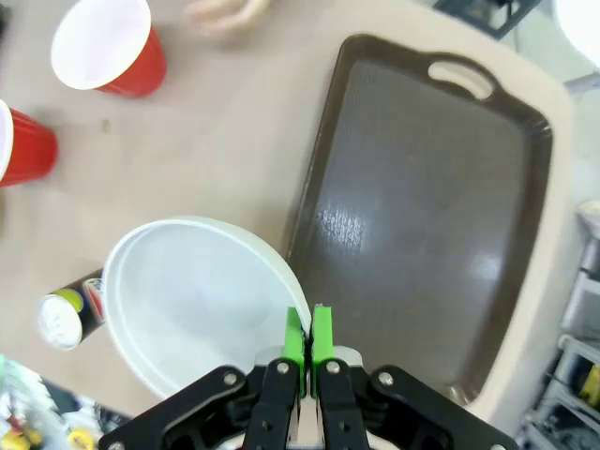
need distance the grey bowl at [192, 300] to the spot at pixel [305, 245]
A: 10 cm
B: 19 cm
B
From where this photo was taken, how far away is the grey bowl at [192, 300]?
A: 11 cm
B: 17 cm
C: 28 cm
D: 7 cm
B
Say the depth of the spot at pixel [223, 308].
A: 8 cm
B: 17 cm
B
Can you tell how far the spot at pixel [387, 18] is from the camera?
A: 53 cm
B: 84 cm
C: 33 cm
C
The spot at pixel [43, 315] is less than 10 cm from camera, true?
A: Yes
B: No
B
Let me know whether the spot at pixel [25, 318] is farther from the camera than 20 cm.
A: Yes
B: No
A
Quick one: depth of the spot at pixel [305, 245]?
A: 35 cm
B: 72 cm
A
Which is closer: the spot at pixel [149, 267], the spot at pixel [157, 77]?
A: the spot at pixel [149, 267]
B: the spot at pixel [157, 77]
A
